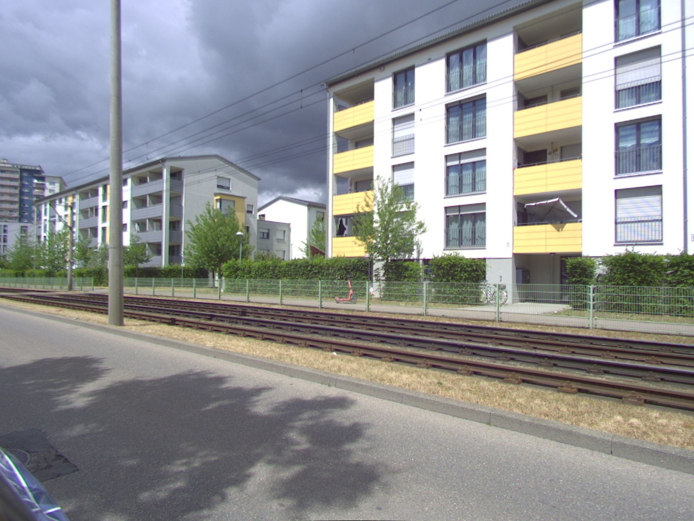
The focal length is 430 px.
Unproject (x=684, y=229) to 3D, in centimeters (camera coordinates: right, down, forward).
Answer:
(1283, -116, 1609)

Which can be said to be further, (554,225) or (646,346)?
(554,225)

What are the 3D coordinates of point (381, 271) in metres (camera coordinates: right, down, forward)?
(1.77, 0.53, 22.06)

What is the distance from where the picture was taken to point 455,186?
2295cm

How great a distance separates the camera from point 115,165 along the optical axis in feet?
38.6

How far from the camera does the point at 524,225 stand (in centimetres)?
2230

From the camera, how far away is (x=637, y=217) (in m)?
17.3

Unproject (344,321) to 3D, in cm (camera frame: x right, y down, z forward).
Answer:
(-9, 199, 1461)

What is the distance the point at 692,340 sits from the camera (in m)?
9.50

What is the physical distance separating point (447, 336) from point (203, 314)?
37.1ft

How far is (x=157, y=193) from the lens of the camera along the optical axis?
48.7 meters

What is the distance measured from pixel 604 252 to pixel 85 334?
61.5 ft

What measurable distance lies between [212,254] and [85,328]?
20878 mm

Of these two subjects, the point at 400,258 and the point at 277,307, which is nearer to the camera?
the point at 277,307

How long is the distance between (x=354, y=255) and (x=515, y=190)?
35.0 ft

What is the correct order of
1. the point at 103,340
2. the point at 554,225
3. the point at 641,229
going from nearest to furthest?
the point at 103,340
the point at 641,229
the point at 554,225

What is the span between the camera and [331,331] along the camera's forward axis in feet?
42.1

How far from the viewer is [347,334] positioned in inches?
476

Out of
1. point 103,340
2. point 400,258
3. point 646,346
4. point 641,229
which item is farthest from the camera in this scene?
point 400,258

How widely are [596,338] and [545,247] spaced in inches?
394

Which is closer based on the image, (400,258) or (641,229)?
(641,229)

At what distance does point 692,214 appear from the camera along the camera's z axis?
15.9m

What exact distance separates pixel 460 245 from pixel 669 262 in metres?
9.77
